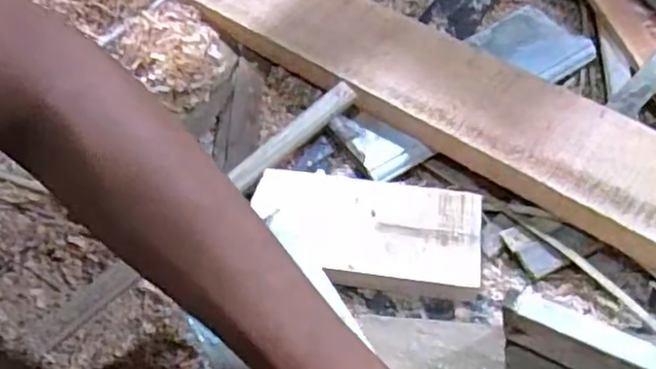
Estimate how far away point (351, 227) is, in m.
0.50
